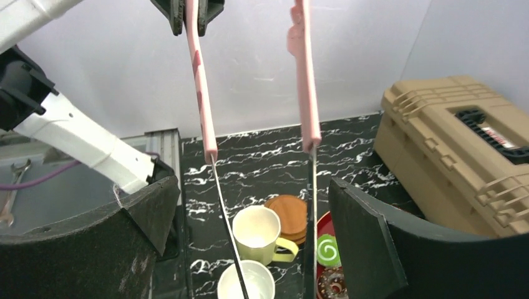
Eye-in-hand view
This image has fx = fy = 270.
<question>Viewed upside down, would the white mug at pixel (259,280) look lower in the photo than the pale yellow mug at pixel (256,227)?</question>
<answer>no</answer>
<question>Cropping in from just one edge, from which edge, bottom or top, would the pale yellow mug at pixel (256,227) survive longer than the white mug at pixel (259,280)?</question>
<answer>bottom</answer>
